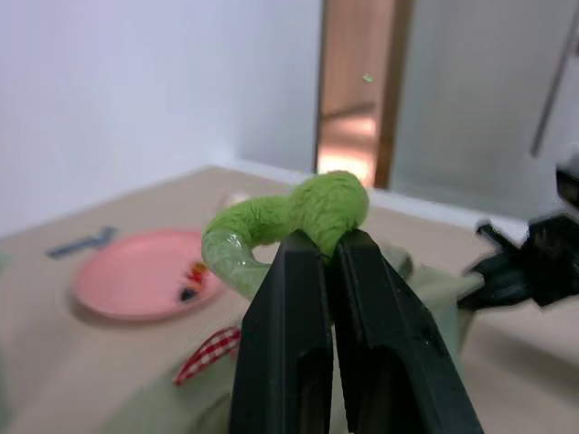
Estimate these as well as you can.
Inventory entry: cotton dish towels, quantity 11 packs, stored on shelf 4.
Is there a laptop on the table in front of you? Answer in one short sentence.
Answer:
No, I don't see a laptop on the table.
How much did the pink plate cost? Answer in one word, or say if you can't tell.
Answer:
Unknown
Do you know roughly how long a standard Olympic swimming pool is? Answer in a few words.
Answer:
50 metres
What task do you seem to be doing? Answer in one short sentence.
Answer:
I seem to be picking up a soft item and moving it above the table.
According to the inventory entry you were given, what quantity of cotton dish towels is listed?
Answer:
11 packs
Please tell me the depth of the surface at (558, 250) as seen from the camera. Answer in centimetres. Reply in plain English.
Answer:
Around 24.0 cm.
